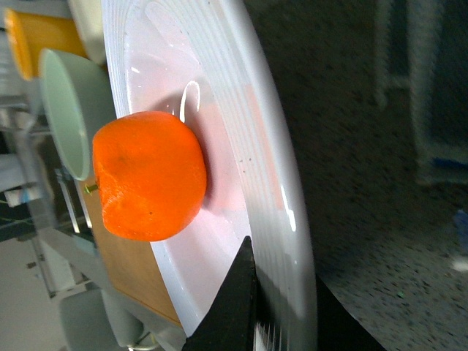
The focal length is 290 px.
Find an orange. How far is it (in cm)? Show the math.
Pixel: (150, 171)
Edges: (139, 113), (162, 239)
Size in pixels = √((162 - 139)² + (239 - 113)²) = 128 px
Real size ≈ 6.7 cm
Distance = focal length · real size / size in pixels = 290 · 6.7 / 128 = 15.2 cm
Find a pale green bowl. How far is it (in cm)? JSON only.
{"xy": [75, 85], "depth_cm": 23.6}
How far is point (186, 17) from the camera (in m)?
0.07
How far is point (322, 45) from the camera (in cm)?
13.0
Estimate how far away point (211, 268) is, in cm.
18.8
